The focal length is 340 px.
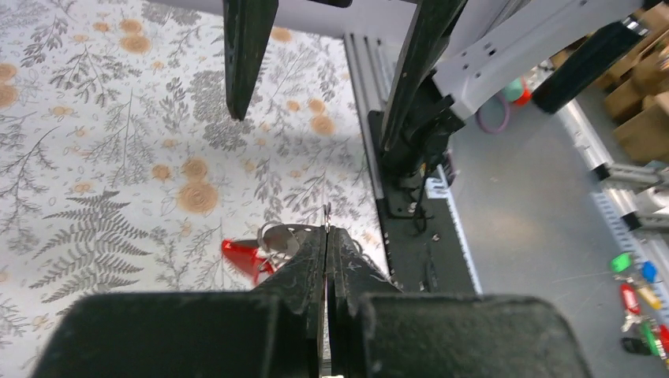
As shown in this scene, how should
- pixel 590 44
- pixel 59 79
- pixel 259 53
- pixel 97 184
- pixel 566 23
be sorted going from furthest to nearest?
pixel 590 44, pixel 59 79, pixel 97 184, pixel 566 23, pixel 259 53

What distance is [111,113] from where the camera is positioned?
43.1 centimetres

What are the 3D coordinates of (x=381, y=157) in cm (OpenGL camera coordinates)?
(7.0, 5.5, -52.3)

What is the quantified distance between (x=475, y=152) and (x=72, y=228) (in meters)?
0.595

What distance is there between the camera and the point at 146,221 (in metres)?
0.376

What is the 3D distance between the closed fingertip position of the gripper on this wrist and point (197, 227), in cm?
28.9

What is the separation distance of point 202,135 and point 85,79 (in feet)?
0.557

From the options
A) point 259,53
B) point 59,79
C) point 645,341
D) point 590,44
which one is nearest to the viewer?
point 259,53

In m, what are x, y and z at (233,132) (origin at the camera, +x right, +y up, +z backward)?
(-0.143, 0.084, -0.474)

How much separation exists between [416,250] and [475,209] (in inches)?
5.66

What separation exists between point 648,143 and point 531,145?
2.351 metres

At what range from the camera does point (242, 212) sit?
1.366ft

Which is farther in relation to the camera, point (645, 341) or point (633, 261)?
point (633, 261)

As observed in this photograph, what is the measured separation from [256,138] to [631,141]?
2.884 meters

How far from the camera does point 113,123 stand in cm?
42.5

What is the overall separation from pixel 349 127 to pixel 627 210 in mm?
578

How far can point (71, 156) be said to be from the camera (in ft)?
1.274

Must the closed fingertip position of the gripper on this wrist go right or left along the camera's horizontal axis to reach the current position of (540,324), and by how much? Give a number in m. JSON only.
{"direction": "right", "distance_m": 0.021}

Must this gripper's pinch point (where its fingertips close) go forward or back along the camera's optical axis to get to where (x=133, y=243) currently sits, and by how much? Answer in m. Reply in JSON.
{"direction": "forward", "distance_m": 0.211}

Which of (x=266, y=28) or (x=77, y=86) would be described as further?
(x=77, y=86)

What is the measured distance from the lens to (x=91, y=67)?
459 millimetres

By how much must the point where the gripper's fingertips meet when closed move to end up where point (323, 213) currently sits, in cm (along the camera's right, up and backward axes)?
(-1.4, -0.8, -30.0)

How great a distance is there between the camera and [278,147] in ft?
1.590

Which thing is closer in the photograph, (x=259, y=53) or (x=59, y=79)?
(x=259, y=53)

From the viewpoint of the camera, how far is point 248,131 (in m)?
0.483

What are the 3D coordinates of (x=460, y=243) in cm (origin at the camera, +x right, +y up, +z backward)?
(17.9, -7.4, -48.8)

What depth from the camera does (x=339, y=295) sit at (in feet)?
0.245
